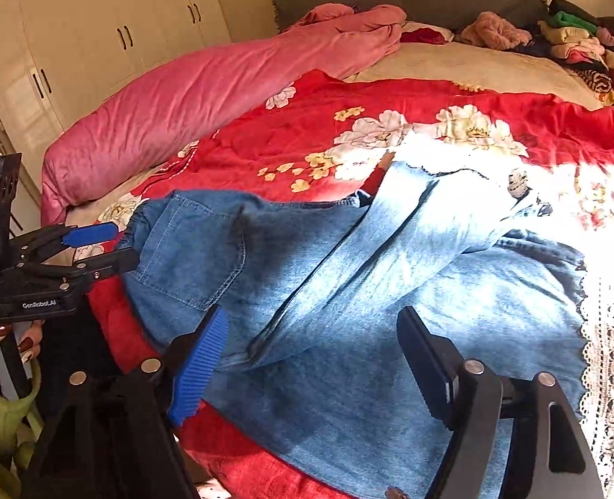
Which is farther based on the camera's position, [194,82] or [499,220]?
[194,82]

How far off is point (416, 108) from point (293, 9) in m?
2.08

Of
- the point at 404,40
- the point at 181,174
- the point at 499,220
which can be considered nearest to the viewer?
the point at 499,220

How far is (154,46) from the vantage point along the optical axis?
1.59m

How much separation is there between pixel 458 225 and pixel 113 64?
2.42m

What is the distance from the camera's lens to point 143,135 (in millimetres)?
474

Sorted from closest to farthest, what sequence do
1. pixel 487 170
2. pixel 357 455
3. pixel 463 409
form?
pixel 463 409 < pixel 357 455 < pixel 487 170

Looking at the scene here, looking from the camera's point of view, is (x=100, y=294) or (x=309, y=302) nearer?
(x=309, y=302)

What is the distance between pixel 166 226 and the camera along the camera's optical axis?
0.857 ft

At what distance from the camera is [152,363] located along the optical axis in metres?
0.07

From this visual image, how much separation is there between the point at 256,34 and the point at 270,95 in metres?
2.30

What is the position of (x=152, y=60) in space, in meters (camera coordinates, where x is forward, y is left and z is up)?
(1.643, 1.303, 1.559)

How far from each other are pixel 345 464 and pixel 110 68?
8.111ft

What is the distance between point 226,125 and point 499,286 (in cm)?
59.8

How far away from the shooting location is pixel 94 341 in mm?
269

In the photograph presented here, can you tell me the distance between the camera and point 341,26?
1.00 metres

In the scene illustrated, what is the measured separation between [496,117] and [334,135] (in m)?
0.27

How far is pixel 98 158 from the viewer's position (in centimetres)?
43.6

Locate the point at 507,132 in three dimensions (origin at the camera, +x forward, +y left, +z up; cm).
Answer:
(31.8, -31.1, 17.8)

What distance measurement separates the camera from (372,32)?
94.9 cm

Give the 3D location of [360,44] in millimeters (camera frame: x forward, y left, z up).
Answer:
(787, -189, 737)

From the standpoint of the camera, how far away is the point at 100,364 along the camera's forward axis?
0.26 m
